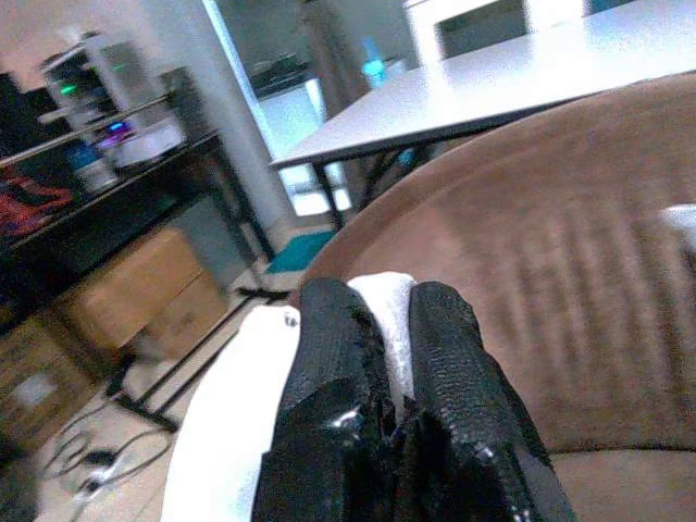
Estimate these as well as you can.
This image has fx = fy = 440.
Of the spot at (648,253) and the spot at (240,445), the lower depth value goes to the spot at (240,445).
When the spot at (581,211) and the spot at (74,472) are compared by distance to the camera, the closer is the spot at (581,211).
The camera is separated from the spot at (554,200) by 48 centimeters.
